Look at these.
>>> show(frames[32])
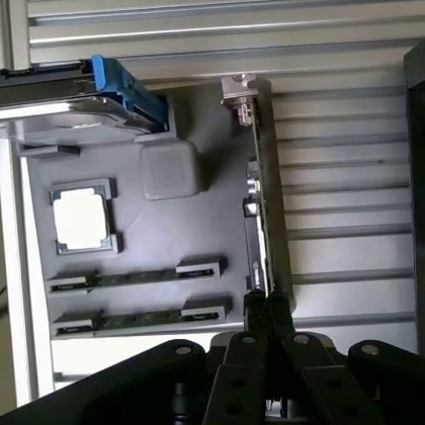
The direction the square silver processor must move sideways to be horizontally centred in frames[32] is right.
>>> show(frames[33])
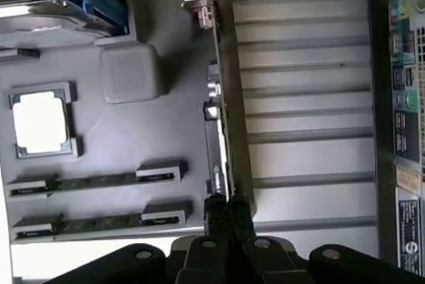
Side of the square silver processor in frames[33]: left.
